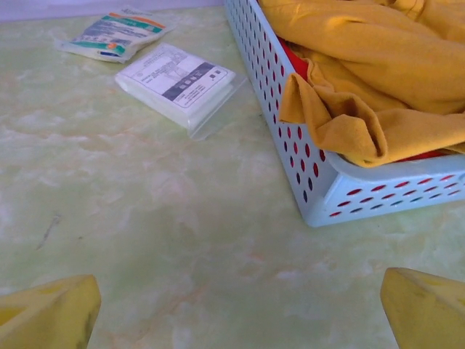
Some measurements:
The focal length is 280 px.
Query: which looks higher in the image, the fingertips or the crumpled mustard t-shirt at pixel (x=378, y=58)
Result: The crumpled mustard t-shirt at pixel (x=378, y=58).
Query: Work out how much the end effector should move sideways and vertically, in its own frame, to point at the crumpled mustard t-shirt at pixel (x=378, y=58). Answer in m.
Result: 0.087 m right, 0.065 m up.
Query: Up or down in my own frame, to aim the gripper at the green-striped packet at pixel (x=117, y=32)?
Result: Up.
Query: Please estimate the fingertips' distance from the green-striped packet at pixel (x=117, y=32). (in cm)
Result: 33.5 cm.
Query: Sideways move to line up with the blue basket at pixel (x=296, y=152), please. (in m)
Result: 0.040 m right.
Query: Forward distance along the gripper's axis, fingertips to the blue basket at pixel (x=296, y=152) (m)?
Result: 0.112 m.
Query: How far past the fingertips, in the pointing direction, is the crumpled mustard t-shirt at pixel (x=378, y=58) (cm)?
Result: 11.9 cm.
